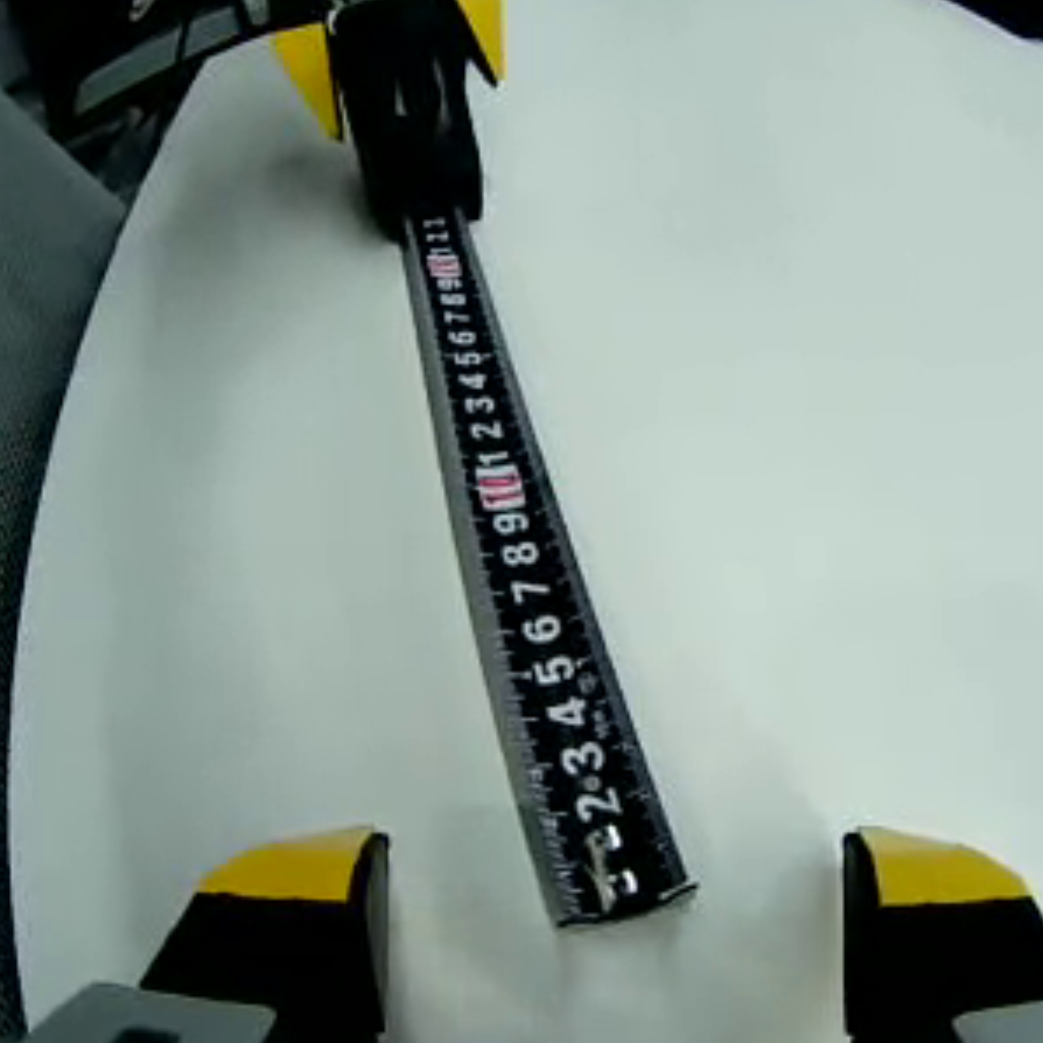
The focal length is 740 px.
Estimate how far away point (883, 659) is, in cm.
15.4
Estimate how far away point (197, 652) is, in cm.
17.1
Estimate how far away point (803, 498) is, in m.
0.181
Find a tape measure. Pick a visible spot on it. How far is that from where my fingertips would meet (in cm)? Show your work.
Where the fingertips would meet: pixel (617, 832), depth ≈ 12.5 cm
Tape measure: pixel (600, 824), depth ≈ 12.7 cm
Forward = object depth - fingertip depth = 12.7 - 12.5 = 0.2 cm
Right of the fingertips ≈ -0.3 cm
Down from the fingertips ≈ -0.1 cm
Straight-line distance = sqrt(forward^2 + right^2 + down^2) = sqrt(0.2^2 + (-0.3)^2 + (-0.1)^2) = 0.4 cm
